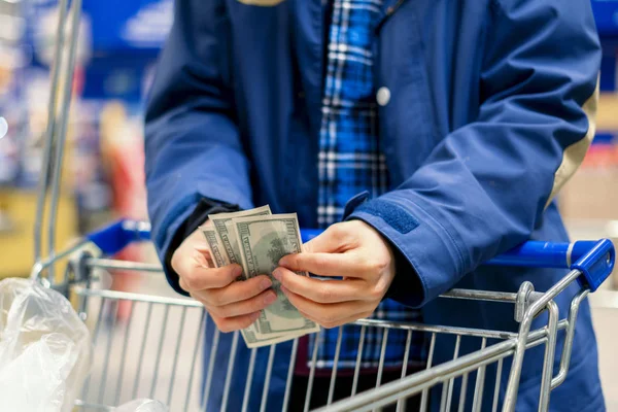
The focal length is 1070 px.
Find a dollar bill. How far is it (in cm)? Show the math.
Pixel: (265, 261)
Edge pixels: (262, 216), (288, 338)
Size in the image = √((288 − 262)² + (338 − 216)²) = 125 px
Actual size ≈ 13.9 cm
Distance = focal length × actual size ÷ size in the image = 1070 × 13.9 ÷ 125 = 119.0 cm
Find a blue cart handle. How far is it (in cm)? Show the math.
Pixel: (519, 258)
Edge pixels: (91, 233), (614, 258)
Size in the image = √((614 − 91)² + (258 − 233)²) = 524 px
Actual size ≈ 61.4 cm
Distance = focal length × actual size ÷ size in the image = 1070 × 61.4 ÷ 524 = 125.4 cm
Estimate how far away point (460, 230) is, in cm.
118.0
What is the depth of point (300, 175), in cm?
144.2
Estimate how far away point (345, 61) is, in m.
1.42
